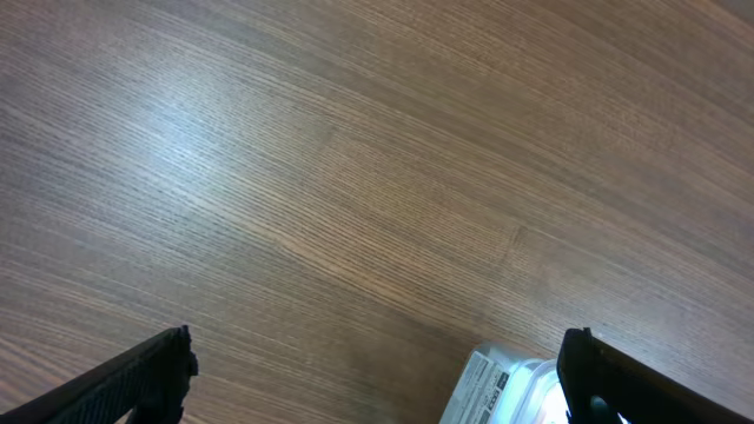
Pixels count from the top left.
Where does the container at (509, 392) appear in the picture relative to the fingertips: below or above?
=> below
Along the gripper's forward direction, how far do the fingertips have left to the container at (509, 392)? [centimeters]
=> 8
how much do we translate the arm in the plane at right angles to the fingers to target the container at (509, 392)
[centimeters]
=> 7 right and 11 down
